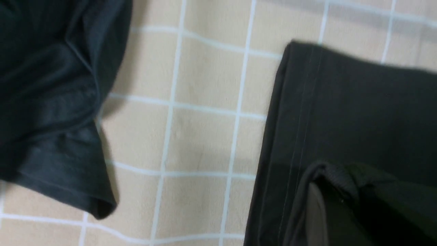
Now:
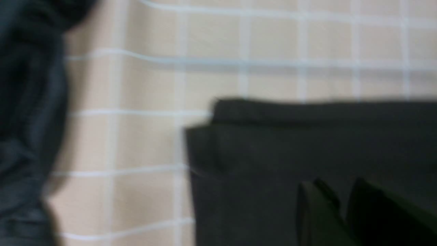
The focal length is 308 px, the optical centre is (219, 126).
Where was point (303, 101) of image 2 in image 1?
[385, 58]
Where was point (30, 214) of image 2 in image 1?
[81, 133]
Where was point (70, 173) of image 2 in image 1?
[127, 96]
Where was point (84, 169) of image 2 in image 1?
[143, 94]
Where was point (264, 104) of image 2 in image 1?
[342, 54]
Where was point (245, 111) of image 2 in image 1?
[320, 59]
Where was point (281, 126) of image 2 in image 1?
[356, 82]
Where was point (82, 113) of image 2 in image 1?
[146, 33]
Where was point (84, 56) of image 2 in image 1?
out of view
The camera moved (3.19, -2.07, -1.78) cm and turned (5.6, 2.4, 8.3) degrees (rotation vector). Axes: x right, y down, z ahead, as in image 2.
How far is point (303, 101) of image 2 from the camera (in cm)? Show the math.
Same point in image 1: (385, 58)
Lens distortion: small
With the camera's turn undone = (385, 58) rotated by (-5.6, -2.4, -8.3) degrees = (357, 69)
Parallax in x = 357 - 303 = 54 px
Pixels from centre = 357 - 219 = 138 px
Depth = (focal length × move right - pixels from centre × move ahead) / parallax = (308 × 3.19 - 138 × (-1.78)) / 54 = (982.52 - (-245.64)) / 54 = 1228.16 / 54 = 22.7 cm
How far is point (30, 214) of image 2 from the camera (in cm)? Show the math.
Same point in image 1: (81, 133)
Lens distortion: small
With the camera's turn undone = (81, 133) rotated by (-5.6, -2.4, -8.3) degrees = (68, 185)
Parallax in x = 68 - 30 = 38 px
Pixels from centre = 68 - 219 = -151 px
Depth = (focal length × move right - pixels from centre × move ahead) / parallax = (308 × 3.19 - (-151) × (-1.78)) / 38 = (982.52 - 268.78) / 38 = 713.74 / 38 = 18.8 cm
